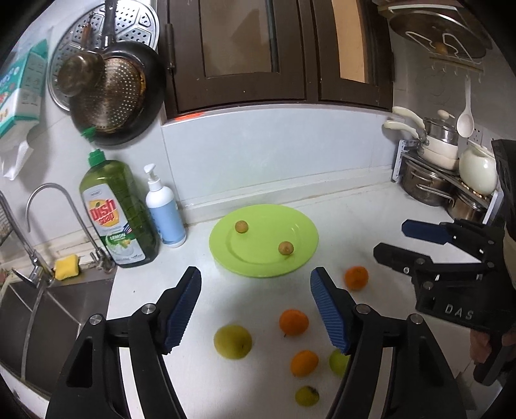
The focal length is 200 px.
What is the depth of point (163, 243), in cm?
42.2
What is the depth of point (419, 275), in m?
0.090
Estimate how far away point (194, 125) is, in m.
0.366
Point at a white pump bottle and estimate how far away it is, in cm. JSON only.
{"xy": [164, 213], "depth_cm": 35.4}
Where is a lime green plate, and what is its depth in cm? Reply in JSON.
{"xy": [300, 255], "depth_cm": 35.1}
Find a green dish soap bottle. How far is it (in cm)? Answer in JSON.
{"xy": [116, 213], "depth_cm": 28.7}
